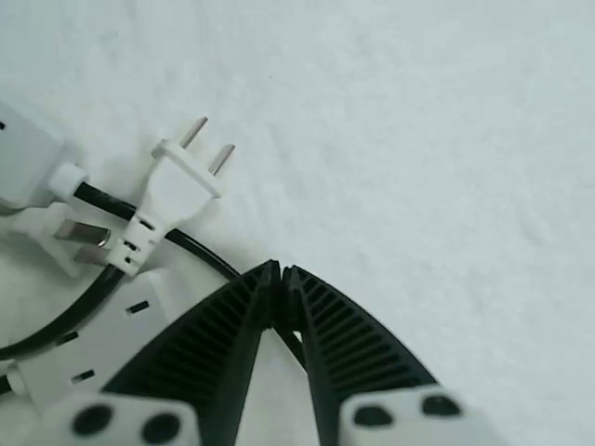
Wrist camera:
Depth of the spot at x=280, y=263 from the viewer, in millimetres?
Roughly 141 mm
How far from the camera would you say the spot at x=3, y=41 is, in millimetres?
Roughly 137 mm
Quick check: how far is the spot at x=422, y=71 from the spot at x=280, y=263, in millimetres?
Roughly 82 mm
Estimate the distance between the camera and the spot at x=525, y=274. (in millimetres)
Roughly 146 mm
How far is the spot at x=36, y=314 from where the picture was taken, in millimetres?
Roughly 136 mm
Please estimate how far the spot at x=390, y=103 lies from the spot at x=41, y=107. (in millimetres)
Roughly 116 mm
